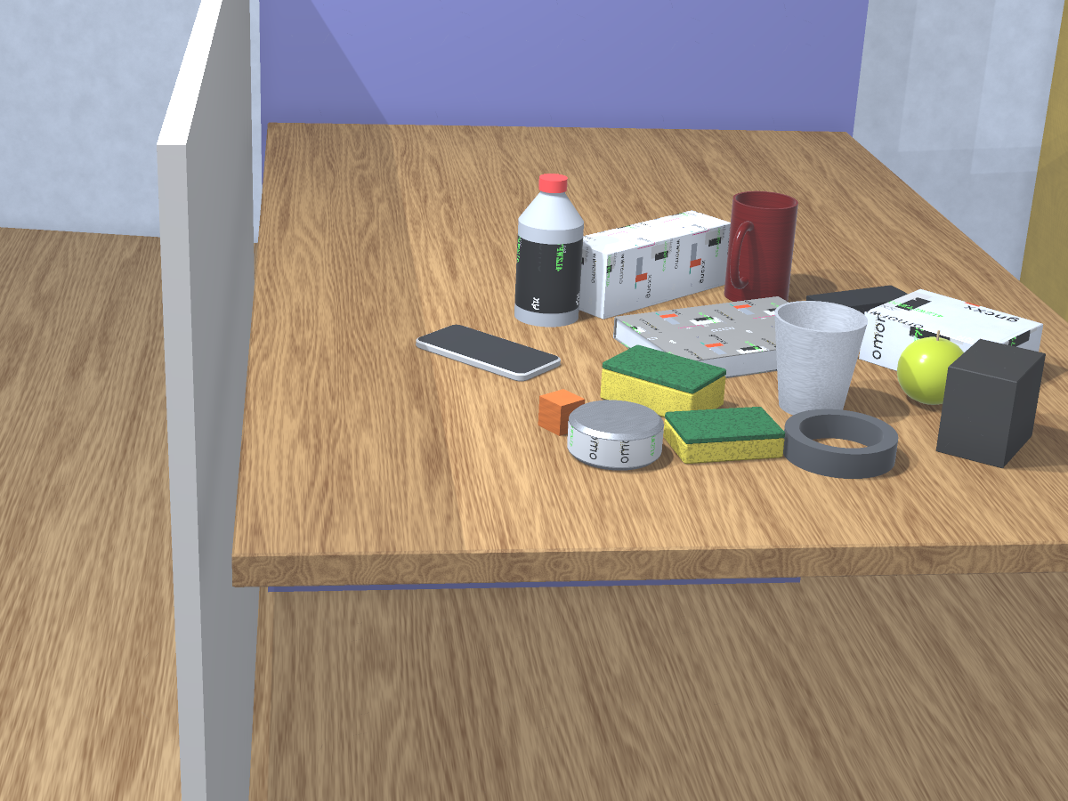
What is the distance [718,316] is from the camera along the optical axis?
6.053 ft

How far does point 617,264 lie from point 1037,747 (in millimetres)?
1197

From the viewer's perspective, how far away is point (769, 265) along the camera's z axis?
1.94 metres

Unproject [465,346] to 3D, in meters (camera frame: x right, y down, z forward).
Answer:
(-0.070, -0.055, 1.772)

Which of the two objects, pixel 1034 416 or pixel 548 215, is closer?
pixel 1034 416

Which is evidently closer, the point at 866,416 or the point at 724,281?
the point at 866,416

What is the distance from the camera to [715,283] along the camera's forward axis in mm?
2005

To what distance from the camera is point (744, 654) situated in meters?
2.83

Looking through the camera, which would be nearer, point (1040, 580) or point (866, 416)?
point (866, 416)

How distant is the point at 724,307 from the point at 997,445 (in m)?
0.40

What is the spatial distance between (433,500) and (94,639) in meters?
1.49

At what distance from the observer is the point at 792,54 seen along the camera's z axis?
2.69 m

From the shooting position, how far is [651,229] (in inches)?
76.90

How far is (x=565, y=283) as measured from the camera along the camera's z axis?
72.72 inches

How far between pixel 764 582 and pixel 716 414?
4.965ft

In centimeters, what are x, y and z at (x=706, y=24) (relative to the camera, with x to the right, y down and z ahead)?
(26.3, -57.4, 266.0)

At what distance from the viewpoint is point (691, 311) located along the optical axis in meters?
1.86
